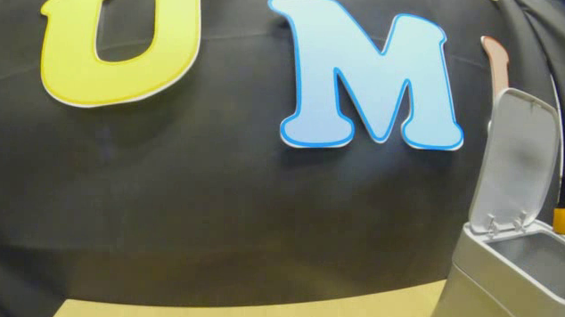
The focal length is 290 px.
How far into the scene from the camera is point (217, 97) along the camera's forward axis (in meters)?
0.438

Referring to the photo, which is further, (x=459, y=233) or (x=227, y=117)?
(x=459, y=233)

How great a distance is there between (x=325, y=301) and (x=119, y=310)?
0.452 m

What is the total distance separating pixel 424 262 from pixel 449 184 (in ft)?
0.689

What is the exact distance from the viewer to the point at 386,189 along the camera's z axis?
51.6 cm

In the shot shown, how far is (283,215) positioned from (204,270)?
190 mm

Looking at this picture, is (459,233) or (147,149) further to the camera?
(459,233)

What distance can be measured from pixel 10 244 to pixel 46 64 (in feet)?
1.440

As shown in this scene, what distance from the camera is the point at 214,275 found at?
1.570 ft

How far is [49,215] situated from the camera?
1.287ft

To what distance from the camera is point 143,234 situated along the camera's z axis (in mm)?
439

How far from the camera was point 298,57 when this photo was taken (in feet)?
1.483

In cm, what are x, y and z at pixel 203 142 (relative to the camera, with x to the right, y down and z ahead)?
(-12.4, -3.0, 44.2)

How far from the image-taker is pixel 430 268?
1.925 ft

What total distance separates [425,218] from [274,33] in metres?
0.501

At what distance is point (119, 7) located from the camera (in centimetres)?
37.9

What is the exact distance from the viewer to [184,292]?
473 mm

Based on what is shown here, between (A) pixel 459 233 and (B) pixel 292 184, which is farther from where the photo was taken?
(A) pixel 459 233

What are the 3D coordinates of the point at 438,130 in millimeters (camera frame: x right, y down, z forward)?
(320, -79, 523)

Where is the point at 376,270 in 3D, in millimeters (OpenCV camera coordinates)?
(214, 258, 549)

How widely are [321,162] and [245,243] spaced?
0.685 ft
